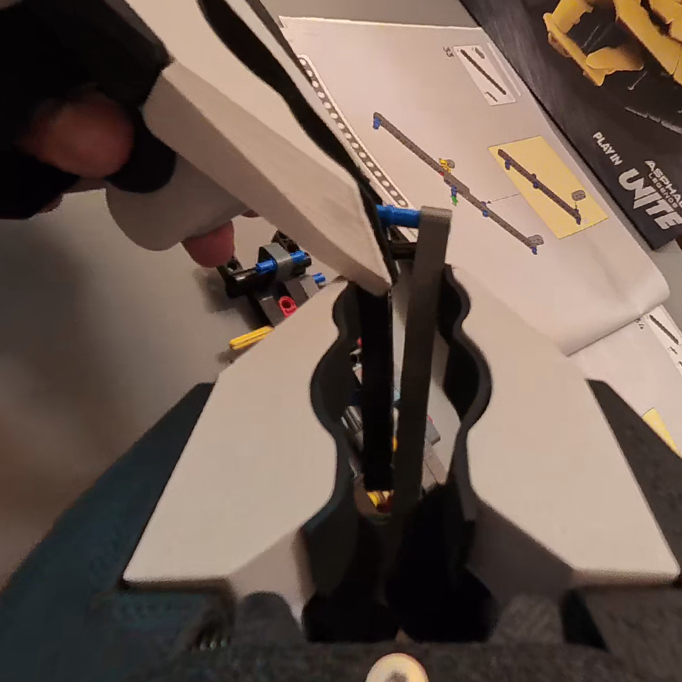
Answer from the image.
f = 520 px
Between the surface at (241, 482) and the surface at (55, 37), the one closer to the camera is the surface at (241, 482).
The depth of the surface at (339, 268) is 4.9 inches.
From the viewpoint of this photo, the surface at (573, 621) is 2.4 inches away.
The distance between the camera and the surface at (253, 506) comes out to 2.9 inches.
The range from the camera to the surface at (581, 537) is 2.5 inches.
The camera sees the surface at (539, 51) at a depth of 14.9 inches.
